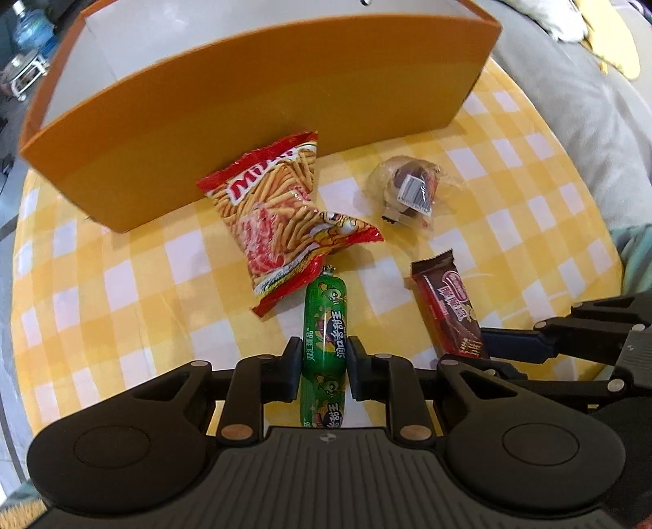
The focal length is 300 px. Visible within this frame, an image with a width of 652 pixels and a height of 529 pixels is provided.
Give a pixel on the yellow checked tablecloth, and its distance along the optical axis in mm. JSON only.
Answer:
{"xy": [121, 285], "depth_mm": 178}

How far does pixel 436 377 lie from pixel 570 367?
0.614ft

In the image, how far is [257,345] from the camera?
175 millimetres

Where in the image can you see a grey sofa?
(591, 121)

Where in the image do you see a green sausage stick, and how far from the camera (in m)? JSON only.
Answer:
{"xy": [324, 325], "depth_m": 0.144}

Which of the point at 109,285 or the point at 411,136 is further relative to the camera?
the point at 411,136

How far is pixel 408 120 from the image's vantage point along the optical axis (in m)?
0.205

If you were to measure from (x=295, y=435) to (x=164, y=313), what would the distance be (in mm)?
152

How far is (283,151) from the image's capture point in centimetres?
16.9

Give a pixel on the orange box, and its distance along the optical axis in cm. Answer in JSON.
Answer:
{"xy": [244, 121], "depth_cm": 14.8}

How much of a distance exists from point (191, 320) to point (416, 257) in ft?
0.496

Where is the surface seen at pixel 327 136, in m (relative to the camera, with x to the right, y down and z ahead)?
(0.000, -0.091, 0.191)

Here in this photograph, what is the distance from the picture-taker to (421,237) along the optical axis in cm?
20.1

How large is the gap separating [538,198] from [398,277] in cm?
16.2

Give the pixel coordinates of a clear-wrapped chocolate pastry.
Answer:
(411, 190)

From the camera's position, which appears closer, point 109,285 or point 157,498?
point 157,498

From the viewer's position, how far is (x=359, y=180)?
0.686 feet

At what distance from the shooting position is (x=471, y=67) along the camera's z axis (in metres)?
0.161

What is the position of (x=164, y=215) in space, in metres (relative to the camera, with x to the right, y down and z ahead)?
(-0.117, -0.041, 0.193)

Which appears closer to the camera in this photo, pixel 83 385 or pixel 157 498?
pixel 157 498

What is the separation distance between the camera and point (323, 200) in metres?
0.203

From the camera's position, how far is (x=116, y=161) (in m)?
0.127
